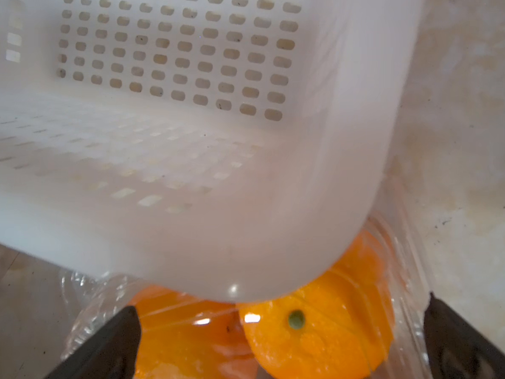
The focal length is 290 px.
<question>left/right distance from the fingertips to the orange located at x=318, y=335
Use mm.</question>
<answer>right: 18</answer>
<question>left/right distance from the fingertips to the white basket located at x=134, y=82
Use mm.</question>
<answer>left: 99</answer>
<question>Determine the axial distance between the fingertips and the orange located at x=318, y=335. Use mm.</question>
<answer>15</answer>
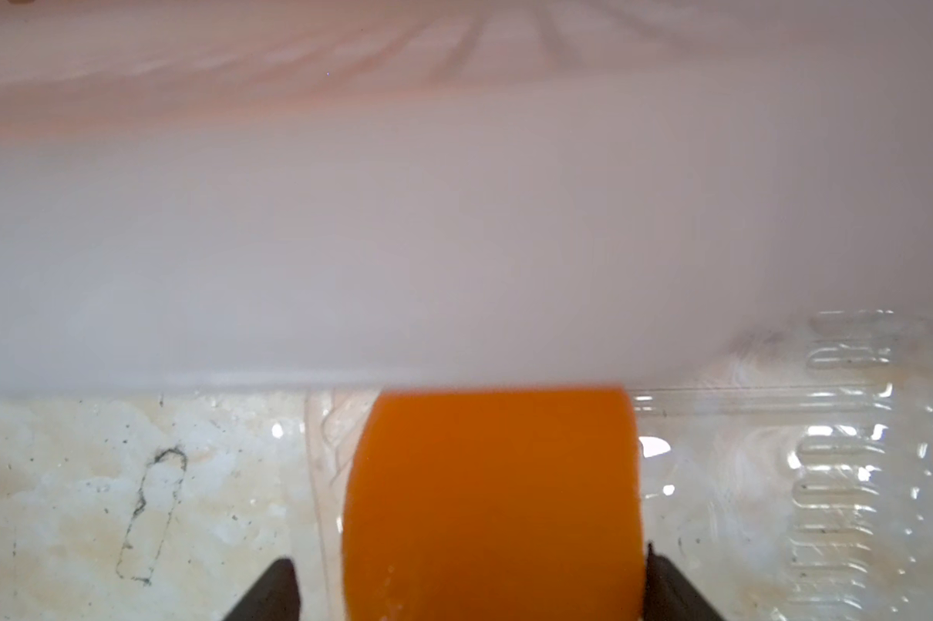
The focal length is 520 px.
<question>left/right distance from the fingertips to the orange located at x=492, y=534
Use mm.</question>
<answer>right: 4</answer>
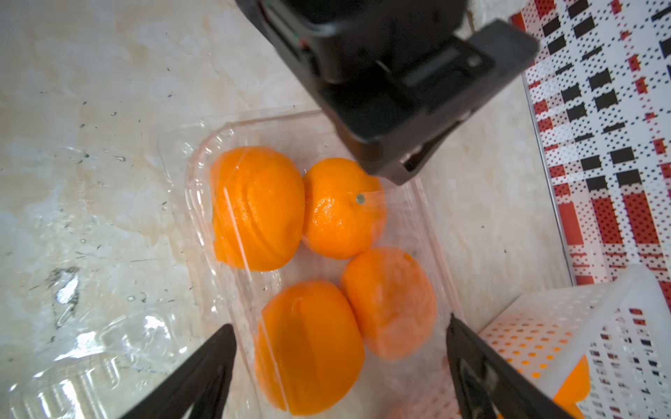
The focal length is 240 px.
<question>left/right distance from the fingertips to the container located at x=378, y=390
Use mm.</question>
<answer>right: 36</answer>
